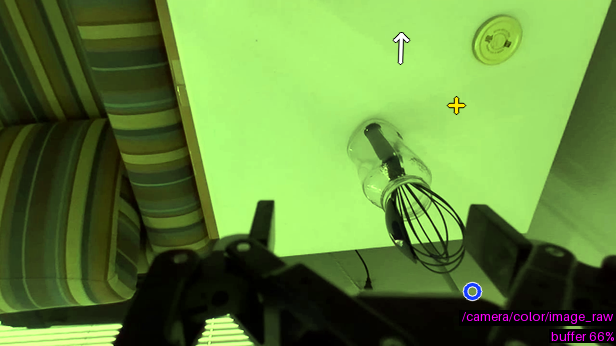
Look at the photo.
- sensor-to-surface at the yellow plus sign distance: 56 cm
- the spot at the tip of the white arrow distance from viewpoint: 50 cm
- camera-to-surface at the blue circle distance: 114 cm
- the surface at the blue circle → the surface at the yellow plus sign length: 82 cm
